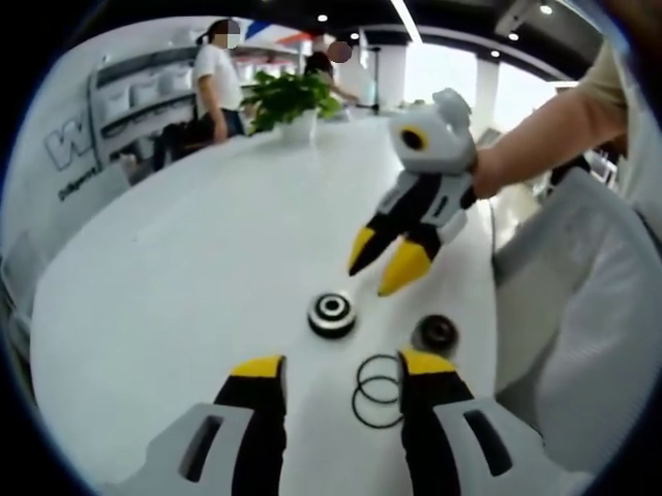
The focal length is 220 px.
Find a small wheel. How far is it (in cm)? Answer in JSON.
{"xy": [332, 314], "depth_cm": 17.8}
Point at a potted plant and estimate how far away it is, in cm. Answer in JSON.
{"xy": [288, 102], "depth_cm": 59.6}
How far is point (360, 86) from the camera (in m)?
3.095
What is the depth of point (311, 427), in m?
0.124
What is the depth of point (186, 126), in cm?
123.3
